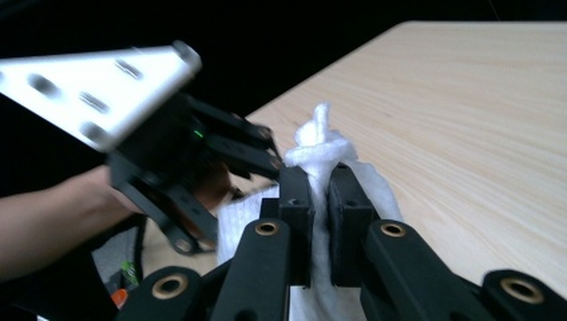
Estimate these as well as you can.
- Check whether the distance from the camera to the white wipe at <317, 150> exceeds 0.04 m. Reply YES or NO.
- YES.
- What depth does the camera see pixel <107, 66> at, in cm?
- Looks like 12.6 cm.
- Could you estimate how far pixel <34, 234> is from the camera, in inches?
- About 10.3 in.
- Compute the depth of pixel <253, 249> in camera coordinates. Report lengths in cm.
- The camera is 6.2 cm from pixel <253, 249>.
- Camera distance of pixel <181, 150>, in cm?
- Looks like 17.2 cm.
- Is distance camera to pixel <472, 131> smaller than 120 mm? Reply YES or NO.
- NO.
